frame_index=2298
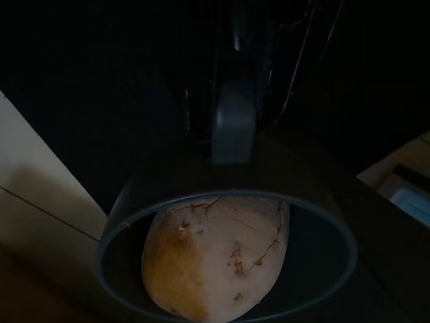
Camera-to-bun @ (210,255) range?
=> 11cm
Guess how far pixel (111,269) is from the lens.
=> 13cm
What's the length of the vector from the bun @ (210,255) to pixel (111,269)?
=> 4cm
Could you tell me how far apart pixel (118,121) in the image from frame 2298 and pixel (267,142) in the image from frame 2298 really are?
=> 62cm
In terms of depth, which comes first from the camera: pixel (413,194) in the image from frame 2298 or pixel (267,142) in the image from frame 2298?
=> pixel (267,142) in the image from frame 2298
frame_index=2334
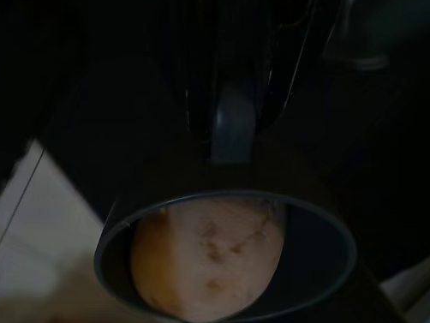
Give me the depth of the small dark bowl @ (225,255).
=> 11cm
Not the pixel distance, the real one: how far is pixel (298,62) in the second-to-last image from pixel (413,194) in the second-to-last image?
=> 66cm
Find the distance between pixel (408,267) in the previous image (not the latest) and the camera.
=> 18cm
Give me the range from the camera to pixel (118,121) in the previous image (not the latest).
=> 68cm
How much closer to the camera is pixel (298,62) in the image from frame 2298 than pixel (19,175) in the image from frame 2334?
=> 62cm
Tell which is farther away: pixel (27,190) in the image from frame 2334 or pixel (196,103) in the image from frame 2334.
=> pixel (27,190) in the image from frame 2334
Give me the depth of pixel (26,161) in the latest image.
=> 68cm
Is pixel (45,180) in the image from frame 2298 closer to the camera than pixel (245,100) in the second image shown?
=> no
